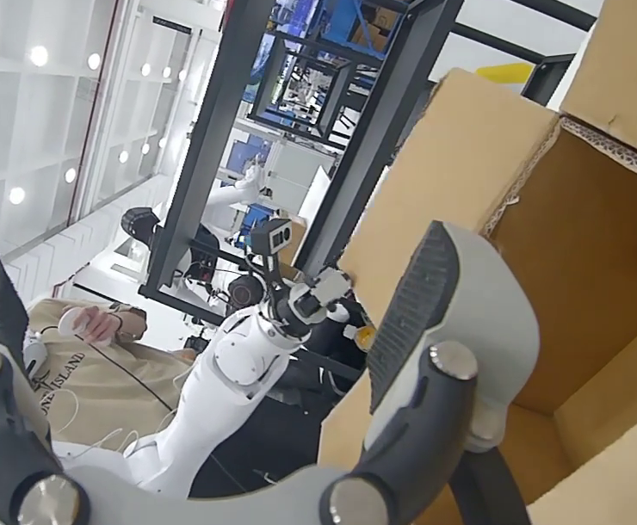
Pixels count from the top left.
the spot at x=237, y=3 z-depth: 667 mm
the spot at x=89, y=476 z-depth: 62 mm
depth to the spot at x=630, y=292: 344 mm
